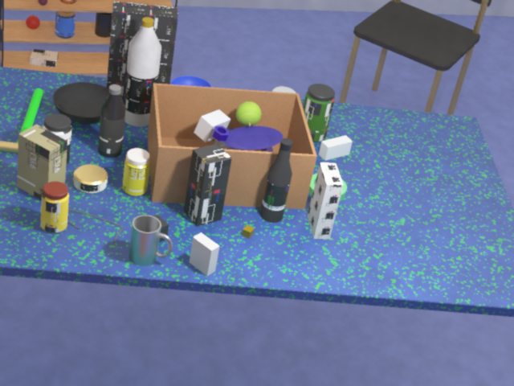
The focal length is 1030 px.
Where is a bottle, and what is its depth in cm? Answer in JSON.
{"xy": [112, 124], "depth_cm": 269.5}
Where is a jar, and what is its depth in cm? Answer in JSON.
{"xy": [55, 207], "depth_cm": 242.5}
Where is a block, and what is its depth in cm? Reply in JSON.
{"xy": [335, 147], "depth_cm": 290.1}
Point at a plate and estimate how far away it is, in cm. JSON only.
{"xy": [253, 137], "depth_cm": 274.2}
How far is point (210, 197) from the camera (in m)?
2.547
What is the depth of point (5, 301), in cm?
336.8
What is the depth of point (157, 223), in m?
2.425
